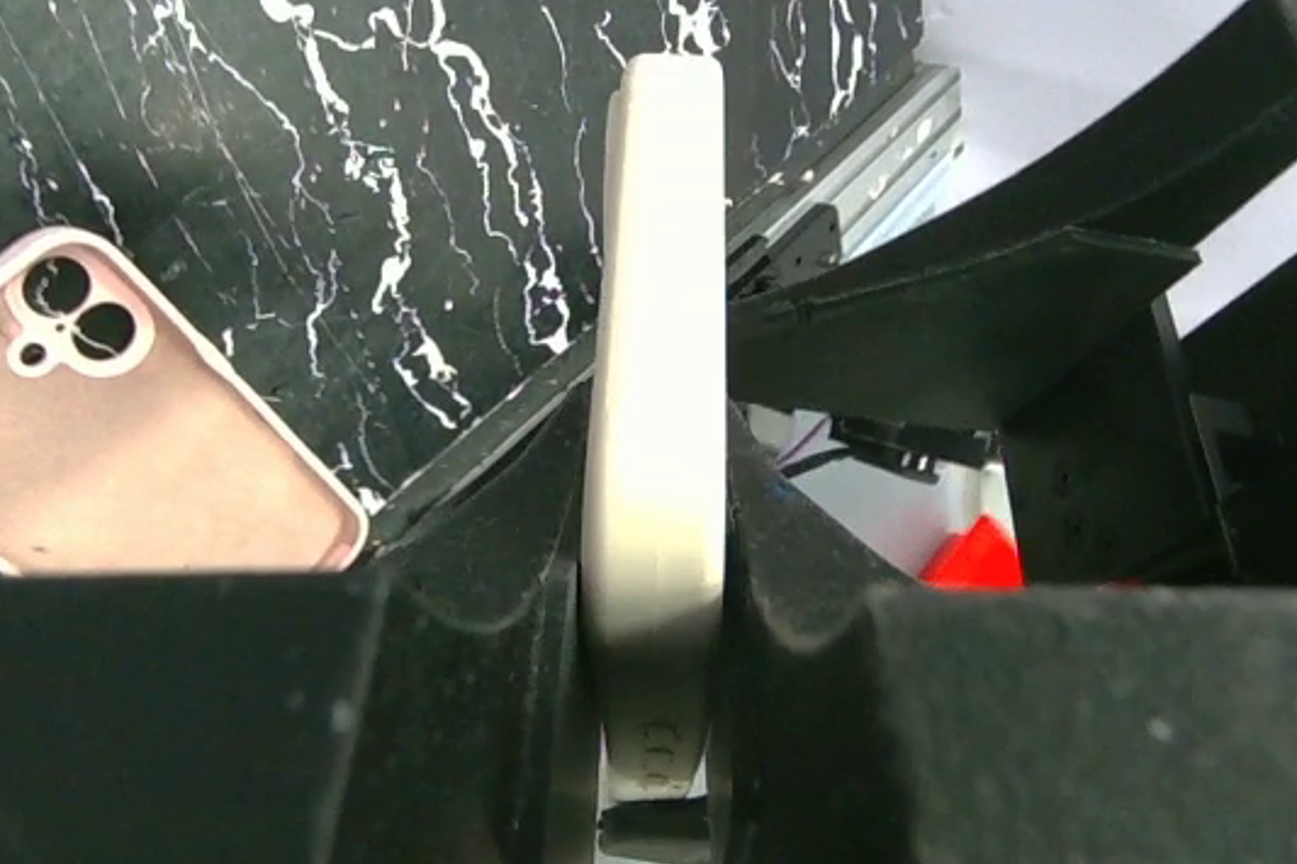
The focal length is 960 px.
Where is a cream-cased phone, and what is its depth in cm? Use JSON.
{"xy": [653, 529], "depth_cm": 7.8}
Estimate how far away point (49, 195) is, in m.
0.246
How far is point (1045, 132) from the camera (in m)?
0.680
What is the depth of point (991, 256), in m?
0.154
